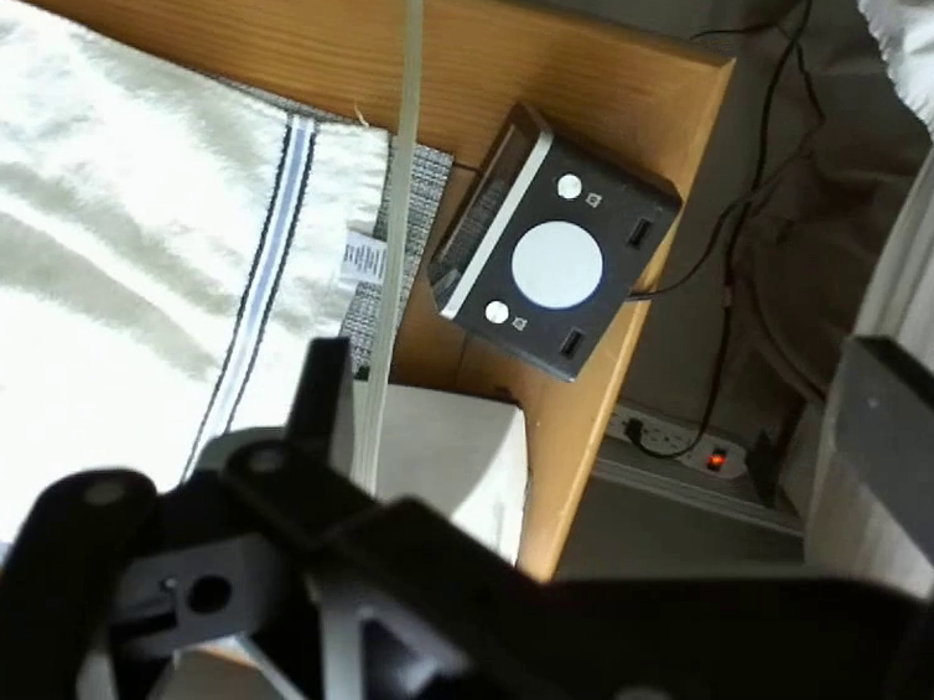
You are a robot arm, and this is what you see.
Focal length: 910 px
Input: Does the white disc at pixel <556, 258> span more than 17 mm in width? (Y/N)
Output: Y
Input: What camera-frame translation would place the white disc at pixel <556, 258> exactly where the white towel at pixel <56, 224> is (left/right, up/down, forward/back)? (Unit: millimetres) Positive means right and up and forward.
Output: -256, 18, 91
